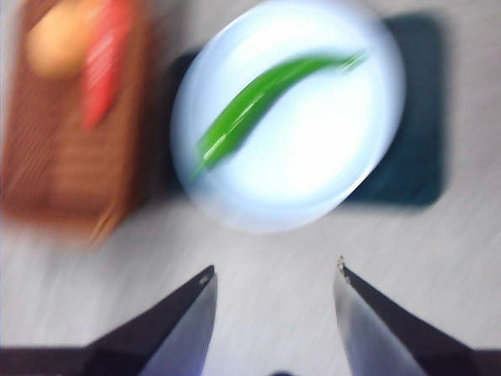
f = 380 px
Hey, is the hand aimed at the pepper @ column 262, row 97 to within about 0.017 m? (Y/N) N
How far ahead along the tool axis is the pepper @ column 262, row 97 from the TCP (m)? Looks like 0.234 m.
